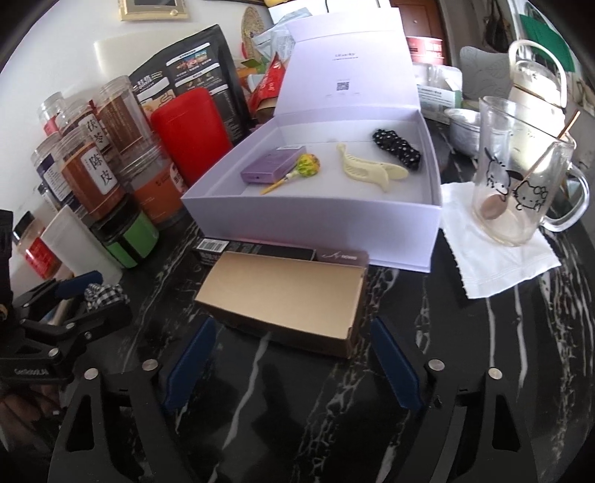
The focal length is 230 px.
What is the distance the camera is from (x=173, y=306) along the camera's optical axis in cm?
19.3

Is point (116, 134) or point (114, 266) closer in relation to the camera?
point (116, 134)

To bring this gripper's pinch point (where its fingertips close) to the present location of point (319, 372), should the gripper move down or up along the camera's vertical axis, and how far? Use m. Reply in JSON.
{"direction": "down", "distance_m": 0.036}

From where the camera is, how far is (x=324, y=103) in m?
0.28

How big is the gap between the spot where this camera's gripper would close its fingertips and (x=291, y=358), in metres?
0.03

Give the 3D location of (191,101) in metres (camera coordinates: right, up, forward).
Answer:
(-0.139, 0.209, 0.241)

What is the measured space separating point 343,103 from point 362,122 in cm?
4.0

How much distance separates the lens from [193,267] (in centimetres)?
22.1

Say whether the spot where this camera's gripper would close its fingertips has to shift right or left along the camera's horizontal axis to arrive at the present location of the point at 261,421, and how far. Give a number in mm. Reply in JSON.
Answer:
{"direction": "left", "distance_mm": 20}

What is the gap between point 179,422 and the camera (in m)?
0.12

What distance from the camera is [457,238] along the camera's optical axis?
153 millimetres

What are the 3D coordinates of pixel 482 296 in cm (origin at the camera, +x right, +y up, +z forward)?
(13.2, -3.0, 11.7)

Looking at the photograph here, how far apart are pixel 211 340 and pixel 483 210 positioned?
216mm

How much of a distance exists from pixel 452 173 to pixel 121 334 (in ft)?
1.38

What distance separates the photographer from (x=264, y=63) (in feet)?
1.56

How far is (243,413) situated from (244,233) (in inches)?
5.84

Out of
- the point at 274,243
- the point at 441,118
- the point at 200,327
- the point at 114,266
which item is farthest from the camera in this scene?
the point at 441,118

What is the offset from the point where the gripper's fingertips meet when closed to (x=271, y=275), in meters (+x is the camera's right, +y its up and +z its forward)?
(-0.014, 0.023, 0.007)

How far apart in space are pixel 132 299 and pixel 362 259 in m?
0.25

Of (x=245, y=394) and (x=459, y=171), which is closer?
(x=245, y=394)

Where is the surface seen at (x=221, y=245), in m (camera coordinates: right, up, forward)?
(-0.061, 0.007, 0.188)

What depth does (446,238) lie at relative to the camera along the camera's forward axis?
6.32 inches

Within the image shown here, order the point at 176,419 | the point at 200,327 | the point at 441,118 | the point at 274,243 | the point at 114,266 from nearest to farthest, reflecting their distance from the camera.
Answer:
the point at 200,327
the point at 176,419
the point at 274,243
the point at 114,266
the point at 441,118

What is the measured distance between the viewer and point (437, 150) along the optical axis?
0.25 metres

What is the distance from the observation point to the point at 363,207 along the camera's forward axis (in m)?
0.13

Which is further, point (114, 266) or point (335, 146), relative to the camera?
point (335, 146)

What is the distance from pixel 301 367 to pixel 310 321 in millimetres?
43
